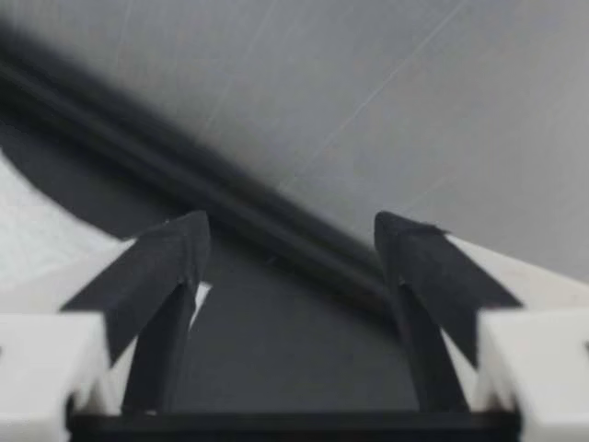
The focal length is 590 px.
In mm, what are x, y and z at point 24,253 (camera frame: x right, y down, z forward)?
(-121, 11, 265)

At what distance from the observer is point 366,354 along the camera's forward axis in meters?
0.329

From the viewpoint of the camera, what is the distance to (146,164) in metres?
0.306

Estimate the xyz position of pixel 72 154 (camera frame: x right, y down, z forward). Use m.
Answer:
(-0.112, -0.039, 0.299)

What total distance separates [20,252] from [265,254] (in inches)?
4.88

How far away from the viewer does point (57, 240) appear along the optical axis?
0.276 m

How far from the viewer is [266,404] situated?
0.291m

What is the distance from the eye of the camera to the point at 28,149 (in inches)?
11.40

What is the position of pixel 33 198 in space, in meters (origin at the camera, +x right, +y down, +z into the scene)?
(-0.123, -0.015, 0.280)

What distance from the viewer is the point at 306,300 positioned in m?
0.326

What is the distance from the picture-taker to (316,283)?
333 mm

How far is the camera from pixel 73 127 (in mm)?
300

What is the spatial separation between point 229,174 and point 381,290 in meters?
0.110

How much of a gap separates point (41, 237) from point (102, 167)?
0.051m

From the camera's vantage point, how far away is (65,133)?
301 millimetres
